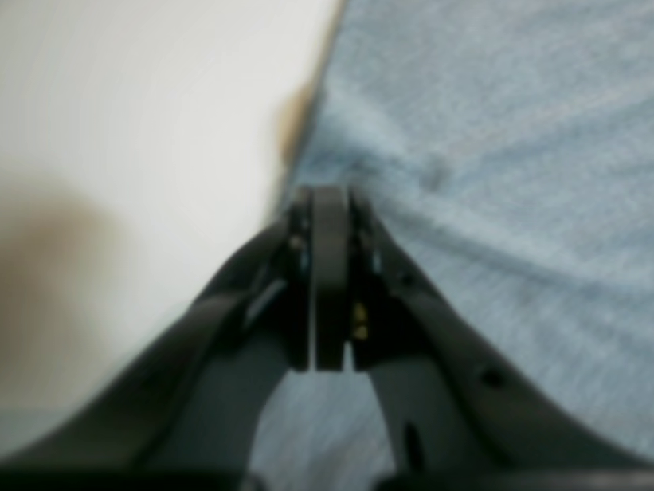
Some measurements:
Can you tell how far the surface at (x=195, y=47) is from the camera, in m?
0.24
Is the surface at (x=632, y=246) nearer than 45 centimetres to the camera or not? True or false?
True
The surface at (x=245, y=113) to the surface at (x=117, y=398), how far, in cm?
20
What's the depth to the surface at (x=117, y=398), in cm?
6
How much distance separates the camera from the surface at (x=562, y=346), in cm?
23
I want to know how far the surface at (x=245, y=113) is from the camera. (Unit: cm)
24
